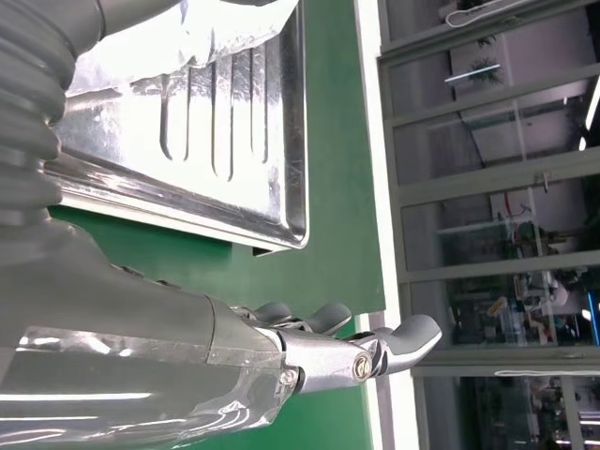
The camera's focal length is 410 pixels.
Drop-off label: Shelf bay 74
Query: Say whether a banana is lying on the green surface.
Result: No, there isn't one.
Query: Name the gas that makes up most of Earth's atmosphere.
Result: Nitrogen makes up most of Earth's atmosphere.
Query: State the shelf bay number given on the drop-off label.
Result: The drop-off label gives shelf bay 74.
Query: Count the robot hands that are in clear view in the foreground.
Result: There is one robot hand in clear view.
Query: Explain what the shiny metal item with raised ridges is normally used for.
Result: It looks like a metal tray, which is normally used for holding or carrying things.
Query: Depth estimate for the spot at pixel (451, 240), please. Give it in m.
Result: 2.87 m
